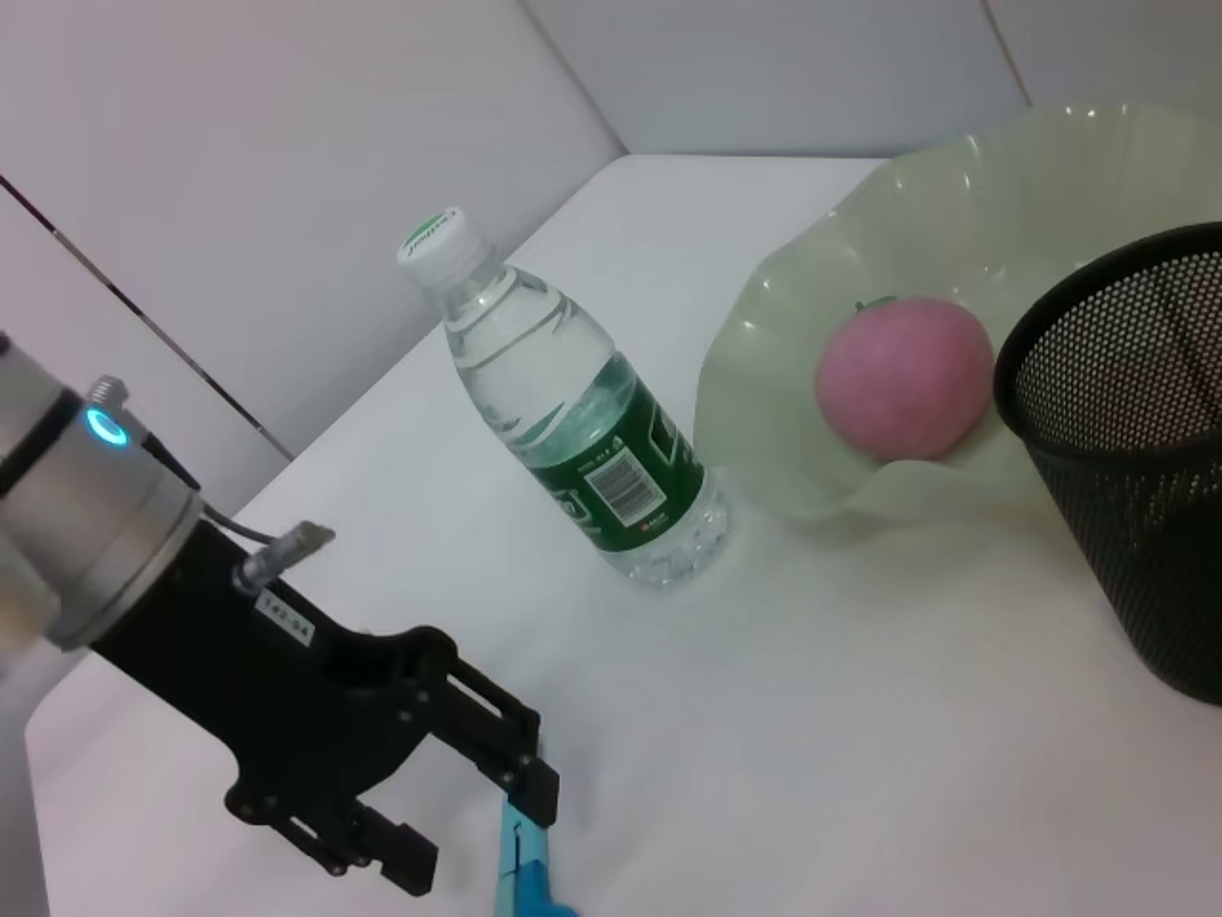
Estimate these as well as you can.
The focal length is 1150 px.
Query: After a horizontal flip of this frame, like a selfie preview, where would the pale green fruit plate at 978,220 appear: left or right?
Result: left
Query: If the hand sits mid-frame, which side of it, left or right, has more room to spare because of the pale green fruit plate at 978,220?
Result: left
